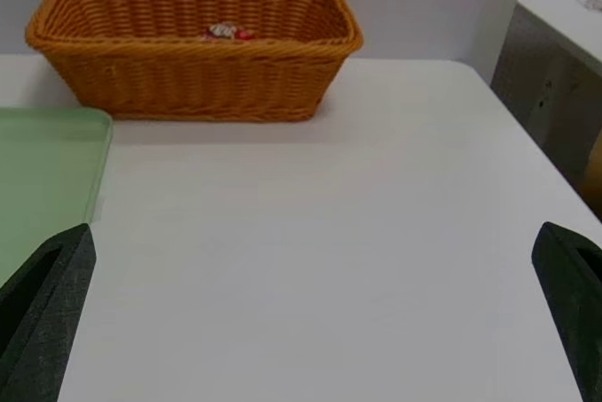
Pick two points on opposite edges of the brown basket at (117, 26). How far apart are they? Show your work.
Actual size: about 26.3 cm
Edges: (30, 45), (351, 51)
Size in pixels = sqrt((351 - 30)^2 + (51 - 45)^2) = 321 px
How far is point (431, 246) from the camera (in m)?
0.418
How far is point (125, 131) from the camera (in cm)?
52.9
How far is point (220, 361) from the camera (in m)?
0.331
